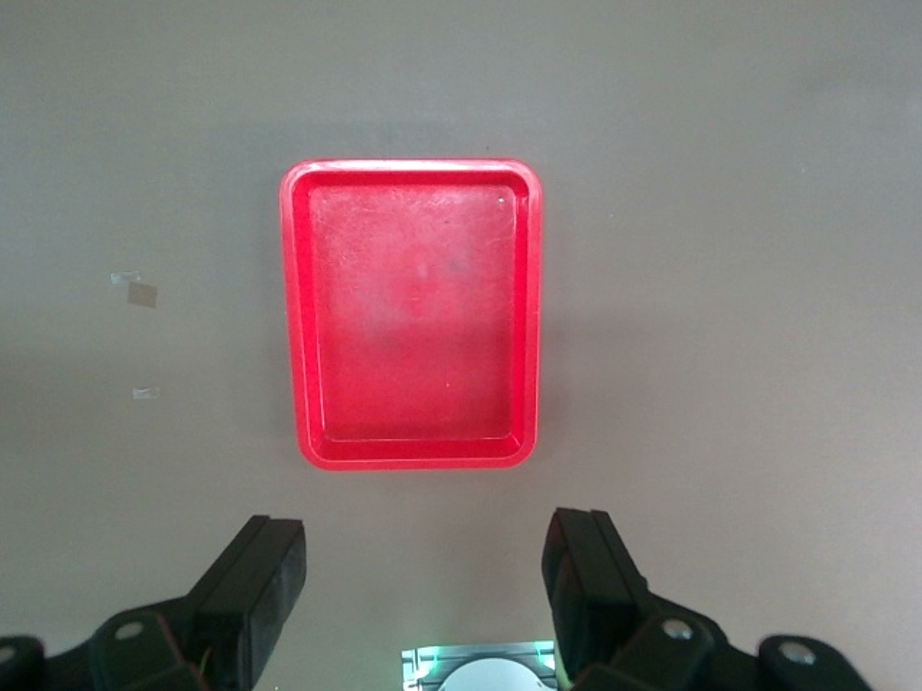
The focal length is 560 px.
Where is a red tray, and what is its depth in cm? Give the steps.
Position in the image: (414, 255)
Edge pixels: (410, 161), (410, 468)
Size in pixels = 468 - 161 = 307 px
Real size ≈ 32.8 cm
Distance = focal length · real size / size in pixels = 560 · 32.8 / 307 = 59.8 cm
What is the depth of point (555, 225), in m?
0.596
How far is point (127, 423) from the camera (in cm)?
63.3
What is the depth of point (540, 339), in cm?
62.4
